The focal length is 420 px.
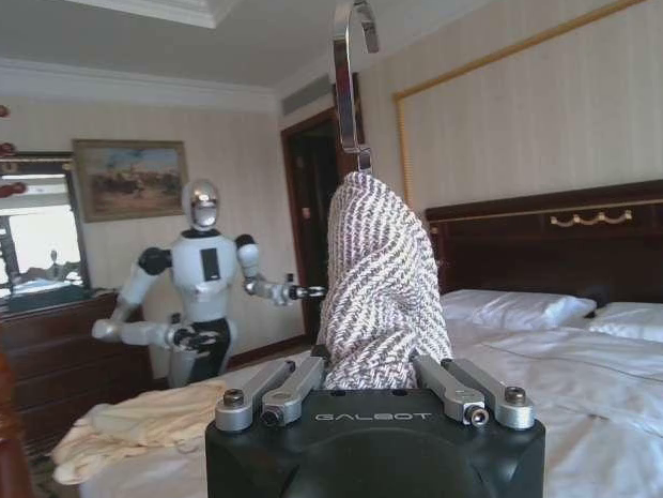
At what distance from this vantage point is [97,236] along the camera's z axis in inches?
125.24

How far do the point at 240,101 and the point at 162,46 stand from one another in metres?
1.02

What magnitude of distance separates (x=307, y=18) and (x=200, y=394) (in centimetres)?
245.2

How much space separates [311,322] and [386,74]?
7.791ft

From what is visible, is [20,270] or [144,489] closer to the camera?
[144,489]

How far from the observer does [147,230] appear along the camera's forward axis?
3.40 metres

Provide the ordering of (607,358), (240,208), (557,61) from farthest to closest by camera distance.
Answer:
(240,208) → (557,61) → (607,358)

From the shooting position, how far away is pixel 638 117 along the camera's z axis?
6.030 feet

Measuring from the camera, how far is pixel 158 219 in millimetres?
3462

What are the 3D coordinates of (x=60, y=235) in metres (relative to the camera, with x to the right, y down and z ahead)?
(-1.920, -0.098, 2.995)

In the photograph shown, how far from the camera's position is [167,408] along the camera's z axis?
1.28m

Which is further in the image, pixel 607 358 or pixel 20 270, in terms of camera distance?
pixel 20 270

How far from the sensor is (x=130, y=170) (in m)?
3.32

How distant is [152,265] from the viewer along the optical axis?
5.695 ft

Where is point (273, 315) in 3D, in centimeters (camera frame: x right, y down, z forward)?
(-56.1, 64.1, 406.8)

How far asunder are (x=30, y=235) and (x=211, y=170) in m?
1.44

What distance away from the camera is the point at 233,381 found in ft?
5.20

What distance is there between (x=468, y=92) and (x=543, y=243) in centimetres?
98.3

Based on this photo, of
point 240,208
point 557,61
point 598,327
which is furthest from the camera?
point 240,208

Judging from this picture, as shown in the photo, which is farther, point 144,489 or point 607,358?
point 607,358

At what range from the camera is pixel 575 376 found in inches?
46.67

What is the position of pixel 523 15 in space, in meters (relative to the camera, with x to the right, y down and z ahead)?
(0.995, -1.209, 2.175)

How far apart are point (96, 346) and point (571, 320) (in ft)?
9.16
